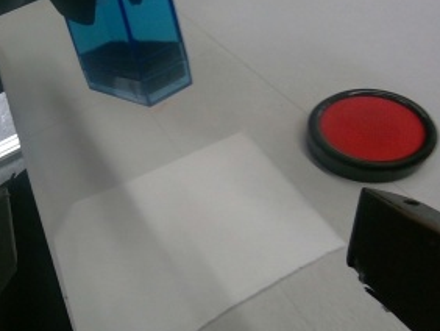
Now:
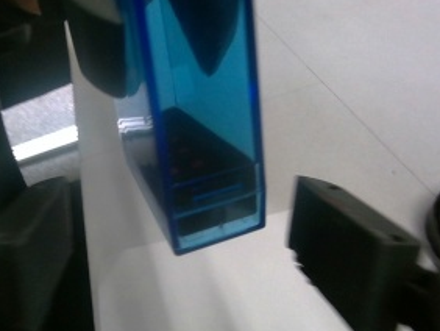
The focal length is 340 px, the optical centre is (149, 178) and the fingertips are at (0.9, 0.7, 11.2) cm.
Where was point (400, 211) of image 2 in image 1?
[287, 132]
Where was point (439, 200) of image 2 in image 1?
[311, 117]
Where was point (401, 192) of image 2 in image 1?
[287, 118]
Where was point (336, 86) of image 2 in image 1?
[232, 47]
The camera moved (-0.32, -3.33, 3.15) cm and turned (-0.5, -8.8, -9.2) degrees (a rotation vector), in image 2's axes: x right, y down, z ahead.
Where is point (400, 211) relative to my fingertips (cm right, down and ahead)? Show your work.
Match in image 1: (287, 132)
Lens distortion: small
Corrected for the turn = (287, 132) rotated by (0.5, 8.8, 9.2) degrees = (359, 154)
Parallax in y = 154 - 211 = -57 px
Pixels from centre = 154 - 178 = -24 px
Depth = (focal length · move down - pixels from centre · move ahead) / parallax = (340 · (-3.33) - (-24) · 3.15) / (-57) = (-1132.2 - (-75.6)) / (-57) = -1056.6 / (-57) = 18.5 cm
Right of the camera = (x - centre x) · depth / focal length = (400 - 149) · 18.5 / 340 = 13.7 cm
Down from the camera = (y - centre y) · depth / focal length = (211 - 178) · 18.5 / 340 = 1.8 cm
Offset = (right, down, depth) - fingertips = (13.7, 1.8, 18.5) - (0.9, 0.7, 11.2) = (12.8, 1.1, 7.3) cm
Would the fingertips close on that exact spot? no
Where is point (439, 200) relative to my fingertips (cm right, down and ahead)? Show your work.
Match in image 1: (311, 117)
Lens distortion: small
Corrected for the turn = (311, 117) rotated by (0.5, 8.8, 9.2) degrees = (390, 142)
Parallax in y = 142 - 200 = -58 px
Pixels from centre = 142 - 178 = -36 px
Depth = (focal length · move down - pixels from centre · move ahead) / parallax = (340 · (-3.33) - (-36) · 3.15) / (-58) = (-1132.2 - (-113.4)) / (-58) = -1018.8 / (-58) = 17.6 cm
Right of the camera ≈ 15.2 cm
Down from the camera ≈ 1.1 cm
Offset = (right, down, depth) - fingertips = (15.2, 1.1, 17.6) - (0.9, 0.7, 11.2) = (14.3, 0.4, 6.4) cm
Would the fingertips close on that exact spot? no
